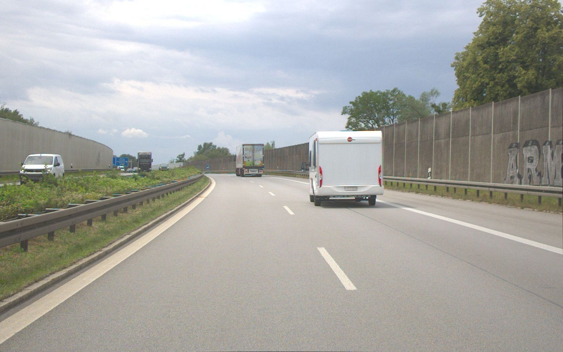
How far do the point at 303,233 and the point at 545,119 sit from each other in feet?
67.8

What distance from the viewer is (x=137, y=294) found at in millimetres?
11808

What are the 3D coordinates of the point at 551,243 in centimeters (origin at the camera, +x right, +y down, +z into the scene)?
(503, 130, 1859)

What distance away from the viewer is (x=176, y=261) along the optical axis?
15744 millimetres

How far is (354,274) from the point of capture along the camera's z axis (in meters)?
13.8

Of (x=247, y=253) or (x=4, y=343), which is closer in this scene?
(x=4, y=343)

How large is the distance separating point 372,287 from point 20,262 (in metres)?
4.82

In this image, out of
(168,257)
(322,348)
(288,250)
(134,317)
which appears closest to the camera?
(322,348)

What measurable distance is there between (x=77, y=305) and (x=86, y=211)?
6566mm

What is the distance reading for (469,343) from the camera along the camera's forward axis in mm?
8496

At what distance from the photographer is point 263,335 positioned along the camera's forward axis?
8987 millimetres

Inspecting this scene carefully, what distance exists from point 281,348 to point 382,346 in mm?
846

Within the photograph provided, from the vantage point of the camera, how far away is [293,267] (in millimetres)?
14687

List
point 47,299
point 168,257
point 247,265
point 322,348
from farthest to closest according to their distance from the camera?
point 168,257, point 247,265, point 47,299, point 322,348

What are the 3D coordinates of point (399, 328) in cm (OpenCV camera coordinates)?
(111, 143, 932)

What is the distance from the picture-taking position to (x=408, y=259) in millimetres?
15752

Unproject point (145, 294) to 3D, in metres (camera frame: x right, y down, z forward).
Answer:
(-1.58, 1.43, 11.83)

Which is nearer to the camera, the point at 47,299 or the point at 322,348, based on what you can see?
the point at 322,348

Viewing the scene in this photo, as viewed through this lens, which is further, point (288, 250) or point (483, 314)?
point (288, 250)

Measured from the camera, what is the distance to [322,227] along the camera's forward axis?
933 inches

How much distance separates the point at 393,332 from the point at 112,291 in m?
4.22

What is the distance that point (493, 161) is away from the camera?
46670 mm

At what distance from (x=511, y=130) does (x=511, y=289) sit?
32.7 metres
